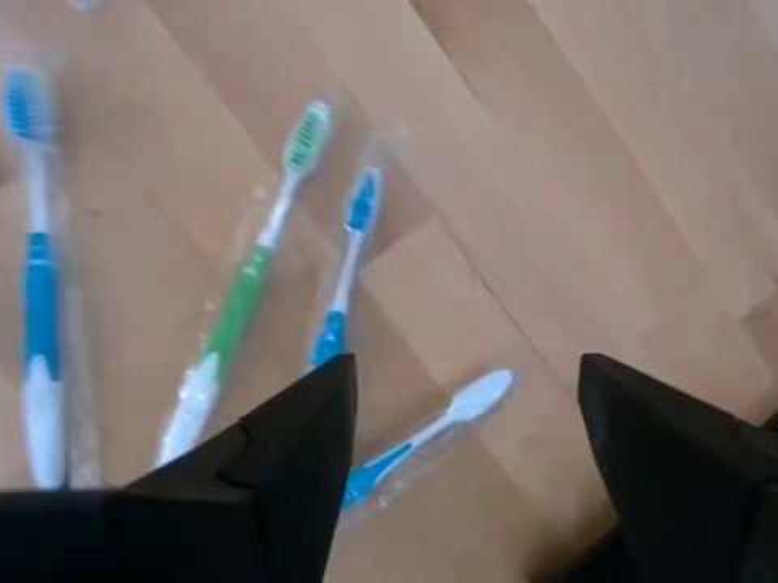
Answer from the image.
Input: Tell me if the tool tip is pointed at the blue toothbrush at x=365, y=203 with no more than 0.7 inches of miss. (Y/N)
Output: N.
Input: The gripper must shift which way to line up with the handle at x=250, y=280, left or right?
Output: Left, I think.
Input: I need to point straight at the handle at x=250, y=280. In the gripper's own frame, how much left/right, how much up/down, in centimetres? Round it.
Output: You'd move 9 centimetres left and 2 centimetres down.
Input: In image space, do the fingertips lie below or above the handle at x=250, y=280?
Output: The fingertips appear below the handle at x=250, y=280 in the camera image.
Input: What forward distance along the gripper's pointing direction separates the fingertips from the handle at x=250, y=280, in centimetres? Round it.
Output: Looks like 12 centimetres.
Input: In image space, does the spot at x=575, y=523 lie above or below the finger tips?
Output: In the camera image, the spot at x=575, y=523 is below the finger tips.
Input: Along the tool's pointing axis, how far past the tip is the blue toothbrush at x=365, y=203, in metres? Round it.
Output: 0.14 metres forward.
